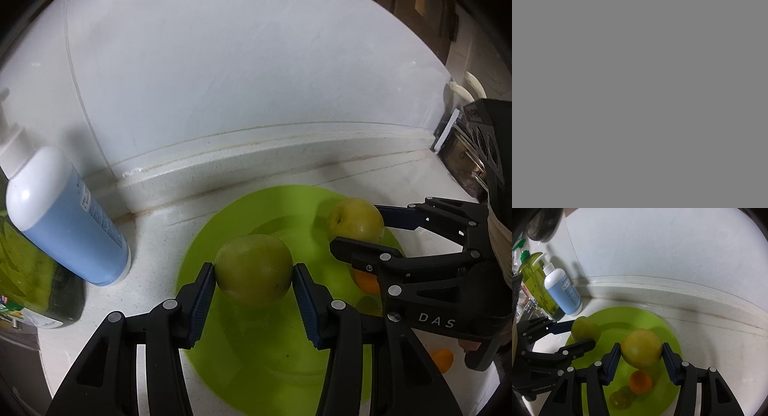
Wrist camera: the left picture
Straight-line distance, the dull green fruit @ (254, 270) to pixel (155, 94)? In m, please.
about 0.153 metres
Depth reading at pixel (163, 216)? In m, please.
about 0.198 metres
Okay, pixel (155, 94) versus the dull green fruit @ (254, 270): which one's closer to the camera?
the dull green fruit @ (254, 270)
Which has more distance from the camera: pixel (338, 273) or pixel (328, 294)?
pixel (338, 273)
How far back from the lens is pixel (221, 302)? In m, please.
about 0.140 metres
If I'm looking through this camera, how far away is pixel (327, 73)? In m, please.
about 0.160 metres
